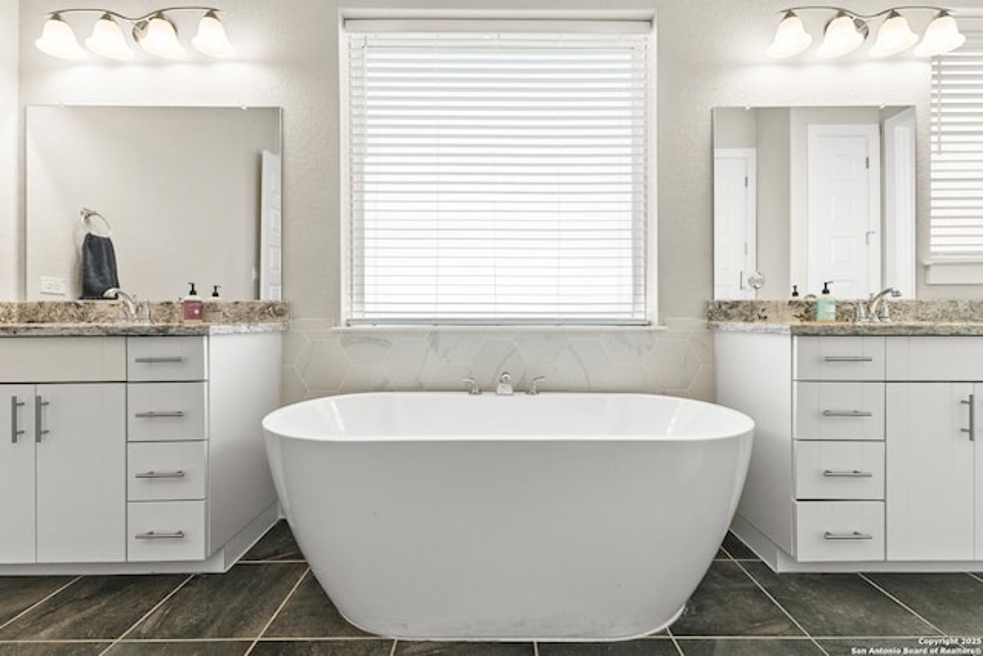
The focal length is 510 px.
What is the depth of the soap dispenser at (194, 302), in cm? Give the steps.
Endpoints: (191, 282), (193, 322)
Real size: about 17.5 cm
Size in the image = sqrt((193 - 191)^2 + (322 - 282)^2) = 40 px
Depth = focal length * real size / size in the image = 510 * 17.5 / 40 = 223.1 cm
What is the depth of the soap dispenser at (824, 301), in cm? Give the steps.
Endpoints: (826, 281), (825, 321)
Real size: about 17.5 cm
Size in the image = sqrt((826 - 825)^2 + (321 - 281)^2) = 40 px
Depth = focal length * real size / size in the image = 510 * 17.5 / 40 = 223.1 cm
